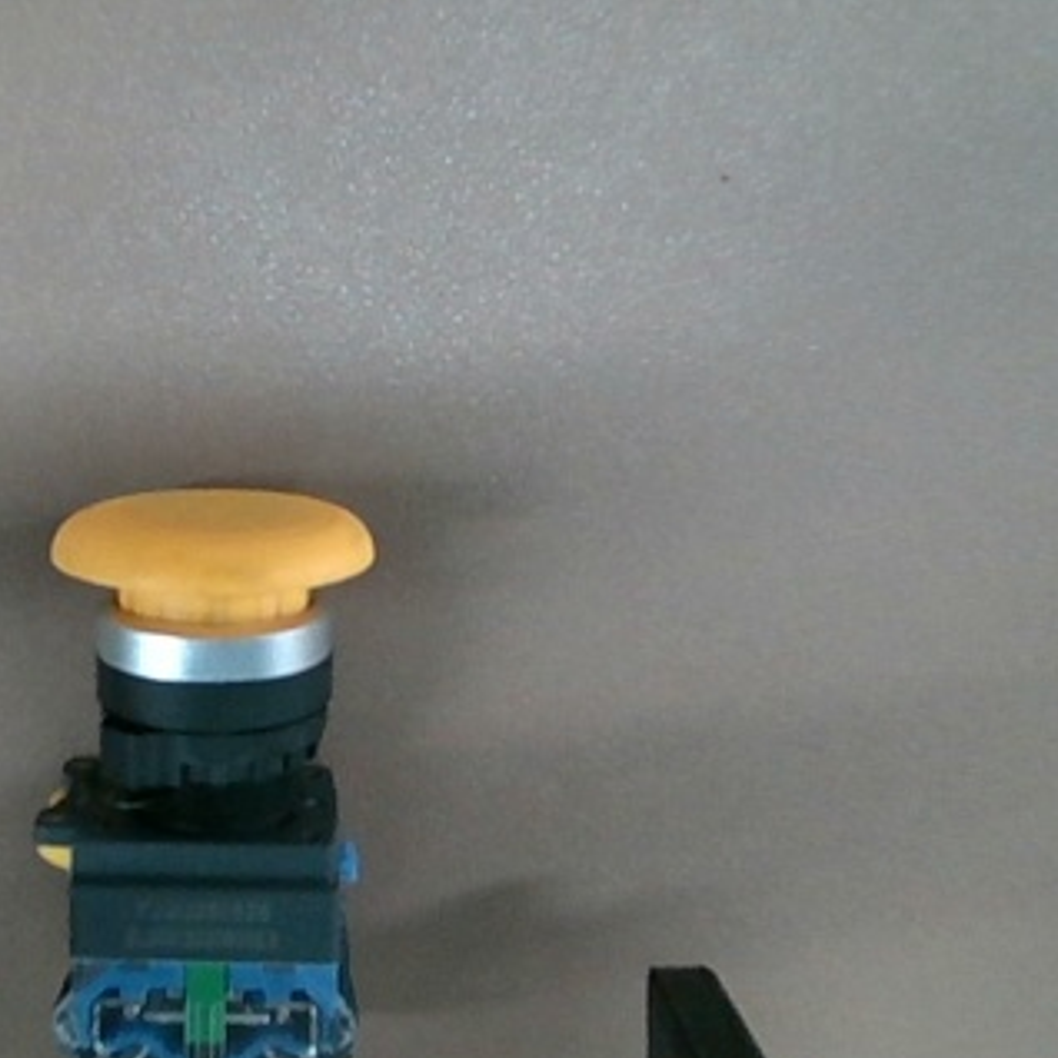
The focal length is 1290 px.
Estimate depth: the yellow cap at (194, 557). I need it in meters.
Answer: Roughly 0.160 m.
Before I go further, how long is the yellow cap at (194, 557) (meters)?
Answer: Roughly 0.041 m.
